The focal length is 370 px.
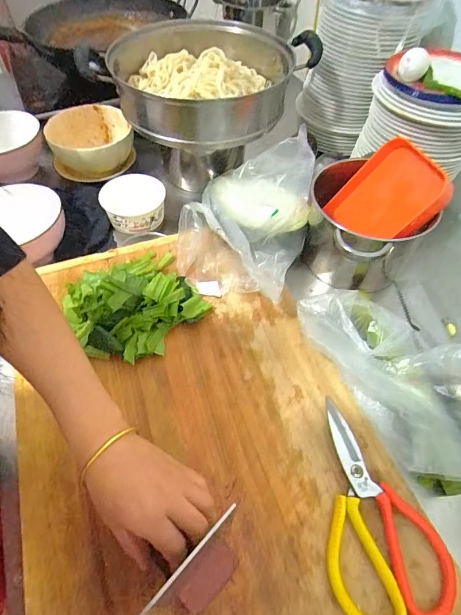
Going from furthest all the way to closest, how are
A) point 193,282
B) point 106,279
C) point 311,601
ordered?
point 193,282, point 106,279, point 311,601

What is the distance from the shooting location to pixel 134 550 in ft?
0.994

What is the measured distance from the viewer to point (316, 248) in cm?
59.0

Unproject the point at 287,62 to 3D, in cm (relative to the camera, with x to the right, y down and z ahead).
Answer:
(10.3, -43.9, 66.4)

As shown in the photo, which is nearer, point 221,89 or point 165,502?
point 165,502

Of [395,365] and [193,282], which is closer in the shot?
[395,365]

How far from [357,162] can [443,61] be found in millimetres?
189

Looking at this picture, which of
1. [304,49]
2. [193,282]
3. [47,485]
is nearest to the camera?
[47,485]

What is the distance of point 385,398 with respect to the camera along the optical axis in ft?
1.393

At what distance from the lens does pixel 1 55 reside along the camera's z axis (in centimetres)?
74.5

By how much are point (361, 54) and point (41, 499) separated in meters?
0.778

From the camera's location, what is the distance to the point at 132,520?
0.281m

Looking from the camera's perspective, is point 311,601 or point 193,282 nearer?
point 311,601

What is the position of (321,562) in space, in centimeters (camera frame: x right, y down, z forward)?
(8.5, 24.0, 34.9)

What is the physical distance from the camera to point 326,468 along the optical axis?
39.7 centimetres

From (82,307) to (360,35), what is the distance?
23.51 inches

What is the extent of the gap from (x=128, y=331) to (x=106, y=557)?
234 mm

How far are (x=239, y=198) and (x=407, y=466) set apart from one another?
424 mm

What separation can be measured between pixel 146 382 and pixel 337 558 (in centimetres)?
27.2

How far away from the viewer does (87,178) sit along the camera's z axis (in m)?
0.685

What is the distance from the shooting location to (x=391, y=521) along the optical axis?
0.362m

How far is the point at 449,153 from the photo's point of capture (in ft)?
1.897

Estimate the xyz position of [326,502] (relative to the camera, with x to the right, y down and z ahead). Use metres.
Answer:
(0.098, 0.199, 0.377)
